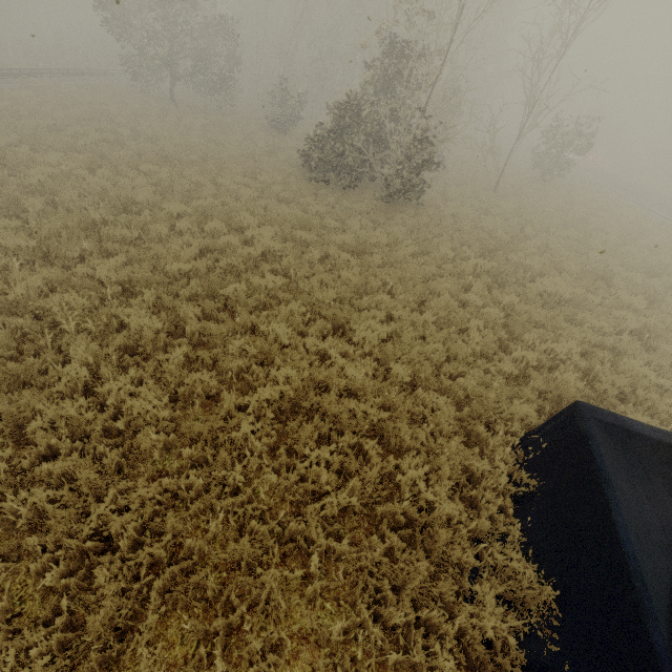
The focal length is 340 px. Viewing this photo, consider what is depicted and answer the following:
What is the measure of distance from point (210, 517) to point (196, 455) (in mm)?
861

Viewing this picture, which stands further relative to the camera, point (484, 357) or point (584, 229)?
point (584, 229)

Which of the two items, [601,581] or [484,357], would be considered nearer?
[601,581]

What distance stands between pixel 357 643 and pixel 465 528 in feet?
6.27

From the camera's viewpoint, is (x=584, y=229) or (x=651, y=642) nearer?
(x=651, y=642)

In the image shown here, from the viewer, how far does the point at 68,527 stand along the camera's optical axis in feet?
11.7

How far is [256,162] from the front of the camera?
16750mm

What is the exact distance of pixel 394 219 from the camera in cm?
1359

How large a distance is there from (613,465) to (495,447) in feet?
5.34

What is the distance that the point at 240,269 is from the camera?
28.1ft

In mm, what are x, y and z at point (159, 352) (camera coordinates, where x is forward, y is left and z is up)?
(6117, 3221, -296)

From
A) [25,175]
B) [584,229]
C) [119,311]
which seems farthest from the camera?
[584,229]

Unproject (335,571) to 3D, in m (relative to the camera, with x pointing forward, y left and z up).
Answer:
(4.06, 0.01, -2.85)

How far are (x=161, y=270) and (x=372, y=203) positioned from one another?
32.6 feet

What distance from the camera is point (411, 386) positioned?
6.74m

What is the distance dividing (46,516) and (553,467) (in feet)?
21.4

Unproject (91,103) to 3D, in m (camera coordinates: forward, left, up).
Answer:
(20.41, 14.83, 14.12)

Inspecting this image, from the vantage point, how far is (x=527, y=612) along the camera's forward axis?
3.68 m

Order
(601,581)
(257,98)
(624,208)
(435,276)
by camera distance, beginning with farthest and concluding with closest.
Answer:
(257,98), (624,208), (435,276), (601,581)

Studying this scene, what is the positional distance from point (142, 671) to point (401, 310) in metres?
7.25

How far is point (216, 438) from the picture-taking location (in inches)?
194

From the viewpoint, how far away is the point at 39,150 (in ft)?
44.3

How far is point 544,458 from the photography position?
498 centimetres
